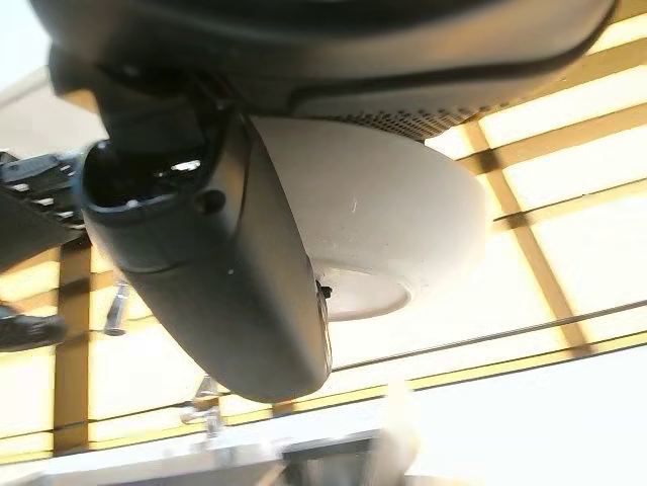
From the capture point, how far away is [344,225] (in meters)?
0.085

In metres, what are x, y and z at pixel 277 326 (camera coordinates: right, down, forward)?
(-0.010, 0.016, 0.064)

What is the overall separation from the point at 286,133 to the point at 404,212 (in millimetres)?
39

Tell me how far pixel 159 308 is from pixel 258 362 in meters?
0.026

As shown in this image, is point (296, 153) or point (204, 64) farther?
point (296, 153)

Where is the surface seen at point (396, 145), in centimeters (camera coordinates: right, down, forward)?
(1.8, -2.7, 7.7)

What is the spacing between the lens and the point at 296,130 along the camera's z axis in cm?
7.0

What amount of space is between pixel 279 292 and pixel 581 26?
0.218ft

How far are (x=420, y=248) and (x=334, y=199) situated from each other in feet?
0.113

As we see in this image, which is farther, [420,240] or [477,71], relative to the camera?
[420,240]

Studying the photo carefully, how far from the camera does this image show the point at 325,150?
74mm

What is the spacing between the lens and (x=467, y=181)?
0.306 feet

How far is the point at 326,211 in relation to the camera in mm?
82

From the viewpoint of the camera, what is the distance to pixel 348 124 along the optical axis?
7.0cm

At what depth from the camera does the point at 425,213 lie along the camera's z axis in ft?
0.293

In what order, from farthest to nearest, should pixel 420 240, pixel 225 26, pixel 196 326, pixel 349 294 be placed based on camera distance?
pixel 349 294 → pixel 420 240 → pixel 196 326 → pixel 225 26

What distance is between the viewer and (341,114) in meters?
0.062

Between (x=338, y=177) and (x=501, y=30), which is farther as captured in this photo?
(x=338, y=177)

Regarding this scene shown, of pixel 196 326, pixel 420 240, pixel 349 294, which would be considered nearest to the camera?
pixel 196 326

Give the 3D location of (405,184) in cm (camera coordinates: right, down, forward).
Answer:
(2.2, -1.8, 8.3)

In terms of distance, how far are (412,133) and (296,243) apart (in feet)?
0.129

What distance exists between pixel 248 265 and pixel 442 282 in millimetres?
82

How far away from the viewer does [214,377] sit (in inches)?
2.89
